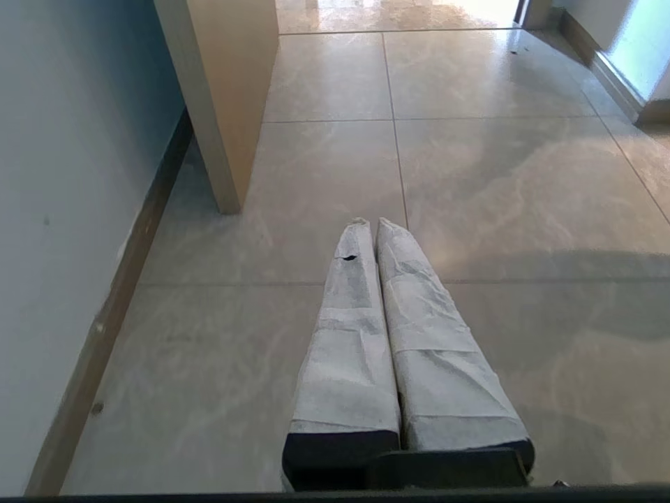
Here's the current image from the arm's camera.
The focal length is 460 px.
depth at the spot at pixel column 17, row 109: 63.7 cm
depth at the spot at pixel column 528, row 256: 97.8 cm
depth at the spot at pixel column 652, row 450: 70.4 cm
